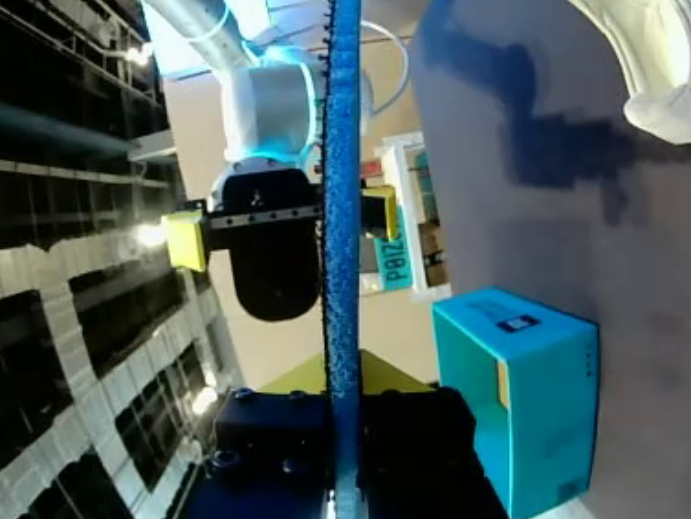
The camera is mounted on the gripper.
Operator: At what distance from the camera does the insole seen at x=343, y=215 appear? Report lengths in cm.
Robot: 8.0 centimeters
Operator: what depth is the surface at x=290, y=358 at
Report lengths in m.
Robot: 2.653 meters
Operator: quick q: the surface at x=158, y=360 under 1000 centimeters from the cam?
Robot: yes
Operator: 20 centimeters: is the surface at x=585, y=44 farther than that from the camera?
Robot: yes
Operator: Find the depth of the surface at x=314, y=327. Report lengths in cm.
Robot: 260.4 centimeters
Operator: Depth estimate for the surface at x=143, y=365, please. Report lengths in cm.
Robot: 520.5 centimeters
